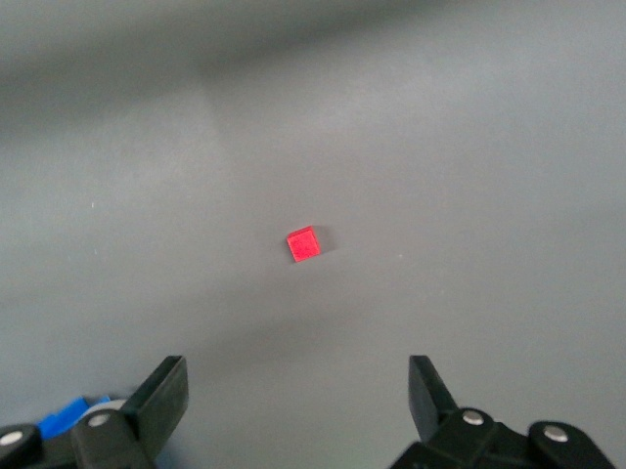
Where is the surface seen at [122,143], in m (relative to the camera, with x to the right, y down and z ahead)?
(-0.268, -0.129, 0.523)

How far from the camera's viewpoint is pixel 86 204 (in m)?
0.542

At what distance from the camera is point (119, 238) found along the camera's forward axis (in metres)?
0.552

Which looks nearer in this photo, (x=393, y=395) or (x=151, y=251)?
(x=151, y=251)

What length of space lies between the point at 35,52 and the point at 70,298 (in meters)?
0.350

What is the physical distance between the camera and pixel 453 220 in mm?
541

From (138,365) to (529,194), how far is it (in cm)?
64.3

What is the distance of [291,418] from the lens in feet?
1.985

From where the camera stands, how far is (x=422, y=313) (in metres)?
0.569

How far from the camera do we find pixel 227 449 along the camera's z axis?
2.029 ft

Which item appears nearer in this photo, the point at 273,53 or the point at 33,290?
the point at 273,53

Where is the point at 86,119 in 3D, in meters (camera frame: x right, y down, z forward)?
(-0.316, -0.161, 0.518)

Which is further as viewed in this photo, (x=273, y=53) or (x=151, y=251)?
(x=151, y=251)

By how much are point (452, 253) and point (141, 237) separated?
0.454 m

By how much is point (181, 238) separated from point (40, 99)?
26.6 cm

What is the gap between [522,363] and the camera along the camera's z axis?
0.583 m

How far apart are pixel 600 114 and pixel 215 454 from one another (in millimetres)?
772

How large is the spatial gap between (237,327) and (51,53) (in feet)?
1.497

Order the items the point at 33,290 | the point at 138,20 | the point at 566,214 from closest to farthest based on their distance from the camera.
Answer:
the point at 138,20 → the point at 566,214 → the point at 33,290

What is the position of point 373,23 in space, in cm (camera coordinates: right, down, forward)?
(7.5, -27.7, 49.0)

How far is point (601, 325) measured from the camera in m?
0.571

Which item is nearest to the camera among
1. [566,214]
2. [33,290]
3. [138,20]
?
[138,20]

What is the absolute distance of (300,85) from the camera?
506 mm
